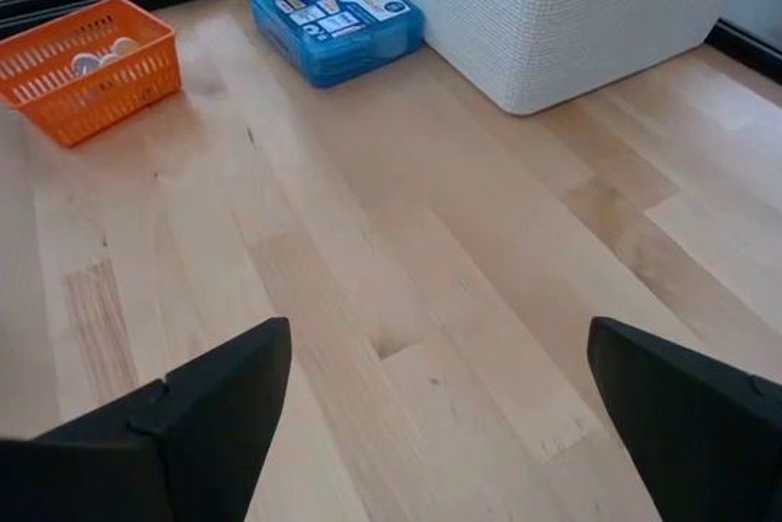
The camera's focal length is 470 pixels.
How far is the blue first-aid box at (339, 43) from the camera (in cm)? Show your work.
Real span: about 15.4 cm
Edges: (272, 43), (420, 43)
Span in the image = 420 - 272 = 148 px
Distance = focal length * real span / span in the image = 470 * 15.4 / 148 = 48.9 cm
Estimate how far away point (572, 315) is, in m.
0.31
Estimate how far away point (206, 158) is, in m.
0.41
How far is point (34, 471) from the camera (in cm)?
4.1
